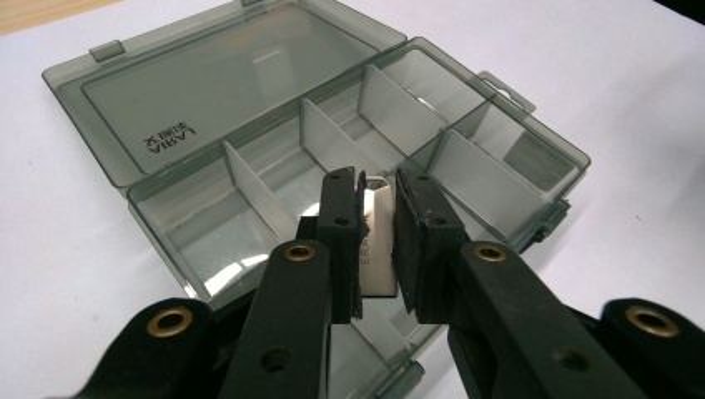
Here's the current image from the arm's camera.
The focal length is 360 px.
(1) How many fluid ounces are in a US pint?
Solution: There are 16 US fluid ounces in a US pint.
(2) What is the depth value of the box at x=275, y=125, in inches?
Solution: 7.7
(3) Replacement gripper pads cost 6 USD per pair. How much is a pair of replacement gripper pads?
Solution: 6 USD
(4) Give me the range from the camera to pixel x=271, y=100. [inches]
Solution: 9.5
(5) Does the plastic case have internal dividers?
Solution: Yes, it has dividers splitting it into compartments.
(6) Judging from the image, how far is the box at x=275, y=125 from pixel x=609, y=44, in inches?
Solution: 12.8
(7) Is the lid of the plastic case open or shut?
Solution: open
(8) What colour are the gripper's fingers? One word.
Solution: Black
